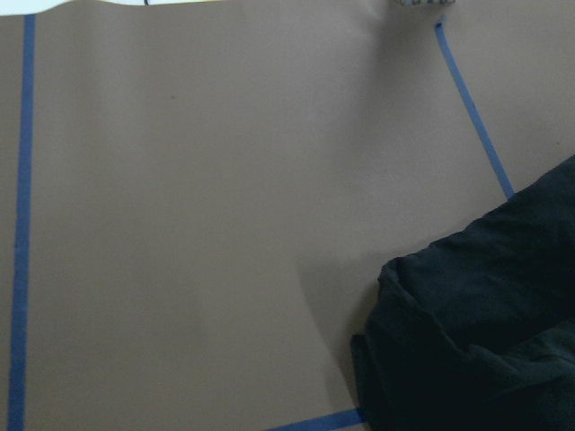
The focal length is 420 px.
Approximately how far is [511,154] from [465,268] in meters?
0.118

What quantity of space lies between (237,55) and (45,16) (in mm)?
142

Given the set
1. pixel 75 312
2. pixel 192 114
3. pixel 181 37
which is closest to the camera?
pixel 75 312

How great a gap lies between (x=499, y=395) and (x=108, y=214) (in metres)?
0.258

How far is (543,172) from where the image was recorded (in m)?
0.345

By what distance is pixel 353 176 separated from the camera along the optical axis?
31.0 centimetres

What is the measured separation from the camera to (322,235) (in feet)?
0.933

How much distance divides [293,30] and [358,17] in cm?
6.3

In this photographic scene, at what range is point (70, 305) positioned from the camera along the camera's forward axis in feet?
0.796

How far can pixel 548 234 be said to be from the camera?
0.311 meters

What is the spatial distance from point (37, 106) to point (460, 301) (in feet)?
1.032

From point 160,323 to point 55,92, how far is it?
17.5cm

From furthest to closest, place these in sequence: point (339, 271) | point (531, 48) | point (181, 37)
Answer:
point (531, 48) → point (181, 37) → point (339, 271)

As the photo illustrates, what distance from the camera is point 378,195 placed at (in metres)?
0.307

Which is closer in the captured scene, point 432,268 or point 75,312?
point 75,312

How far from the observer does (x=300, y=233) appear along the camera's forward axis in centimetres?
28.2

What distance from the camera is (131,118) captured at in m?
0.291

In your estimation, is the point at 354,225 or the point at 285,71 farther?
the point at 285,71

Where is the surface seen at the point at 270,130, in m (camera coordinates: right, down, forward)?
(-0.013, -0.065, 0.309)

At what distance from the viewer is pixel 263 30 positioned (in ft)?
1.115

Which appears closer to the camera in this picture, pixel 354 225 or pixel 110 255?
pixel 110 255

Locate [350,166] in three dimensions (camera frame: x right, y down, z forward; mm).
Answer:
(47, -38, 312)

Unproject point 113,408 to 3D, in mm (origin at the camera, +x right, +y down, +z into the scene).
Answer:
(-96, 104, 229)
